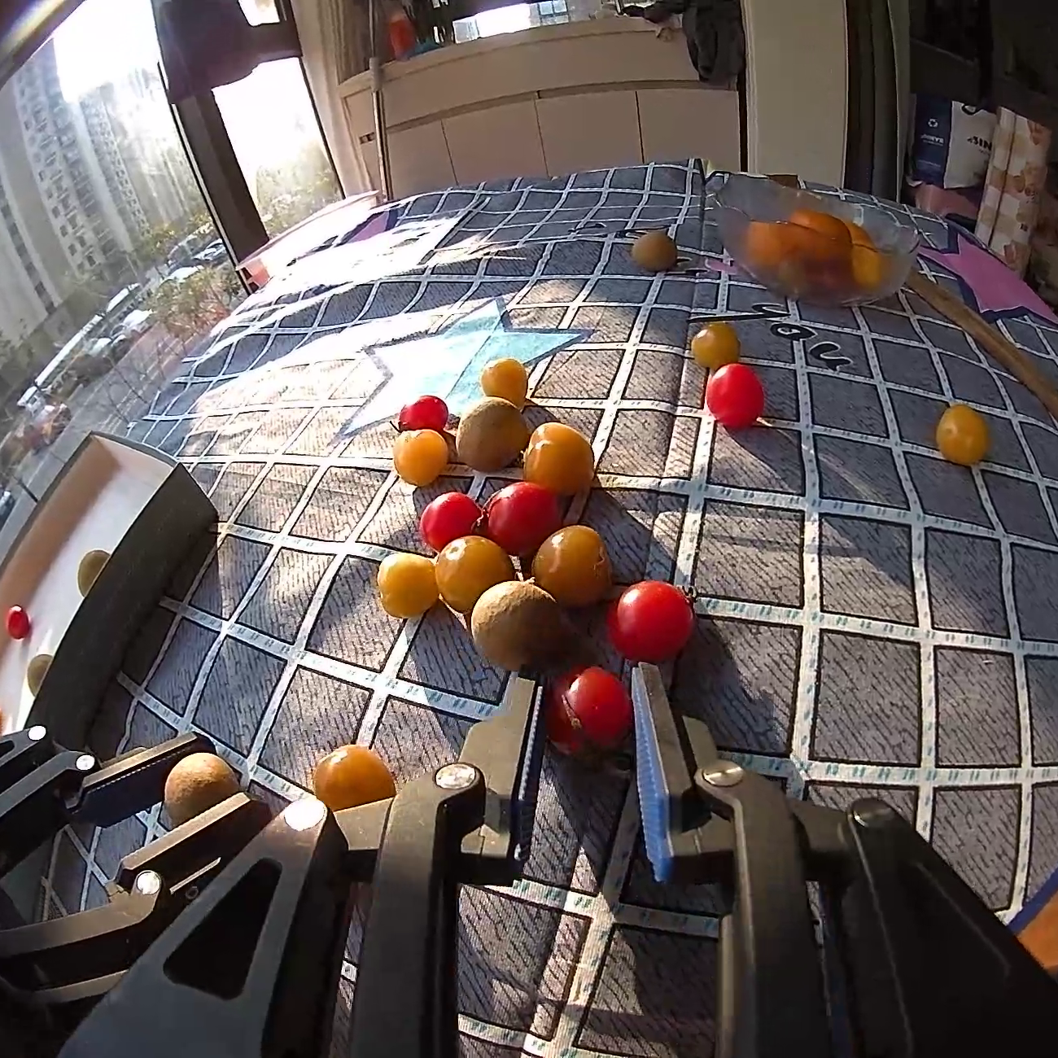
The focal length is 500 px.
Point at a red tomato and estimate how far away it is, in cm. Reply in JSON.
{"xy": [649, 622], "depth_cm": 12.3}
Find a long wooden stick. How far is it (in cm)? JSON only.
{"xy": [961, 310], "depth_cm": 22.1}
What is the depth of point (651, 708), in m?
0.100
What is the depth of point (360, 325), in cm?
28.1
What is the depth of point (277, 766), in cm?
12.4
